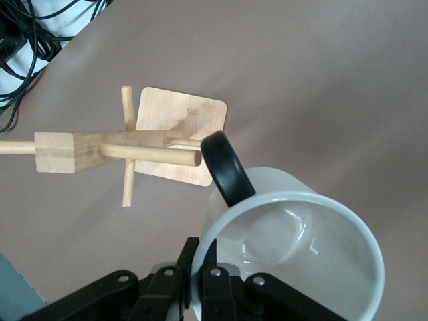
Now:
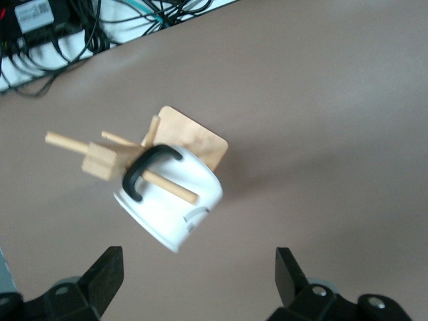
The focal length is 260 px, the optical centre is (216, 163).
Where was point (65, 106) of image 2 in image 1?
[42, 128]
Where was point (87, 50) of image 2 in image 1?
[38, 59]
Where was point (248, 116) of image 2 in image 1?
[237, 64]
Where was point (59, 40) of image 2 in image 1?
[7, 60]
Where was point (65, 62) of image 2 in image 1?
[22, 81]
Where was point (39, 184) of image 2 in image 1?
[49, 218]
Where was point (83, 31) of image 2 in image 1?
[27, 40]
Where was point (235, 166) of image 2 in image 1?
[242, 125]
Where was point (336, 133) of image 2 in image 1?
[343, 46]
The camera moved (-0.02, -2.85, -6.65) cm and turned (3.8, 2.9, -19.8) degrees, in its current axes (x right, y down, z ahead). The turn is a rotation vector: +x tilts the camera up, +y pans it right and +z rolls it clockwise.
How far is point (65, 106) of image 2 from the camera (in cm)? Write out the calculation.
Same point in image 1: (42, 128)
Lens distortion: small
With the camera's turn undone = (42, 128) rotated by (-3.8, -2.9, 19.8) degrees = (45, 84)
Disparity in y = 84 - 106 = -22 px
Pixels from centre = 84 - 163 = -79 px
Depth = (focal length * move down - pixels from centre * move ahead) / disparity = (260 * (-2.85) - (-79) * (-6.65)) / (-22) = (-741 - 525.35) / (-22) = -1266.35 / (-22) = 57.6 cm
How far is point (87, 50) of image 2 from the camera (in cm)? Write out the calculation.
Same point in image 1: (38, 59)
Lens distortion: small
With the camera's turn undone = (38, 59) rotated by (-3.8, -2.9, 19.8) degrees = (68, 19)
Disparity in y = 19 - 50 = -31 px
Pixels from centre = 19 - 163 = -144 px
Depth = (focal length * move down - pixels from centre * move ahead) / disparity = (260 * (-2.85) - (-144) * (-6.65)) / (-31) = (-741 - 957.6) / (-31) = -1698.6 / (-31) = 54.8 cm
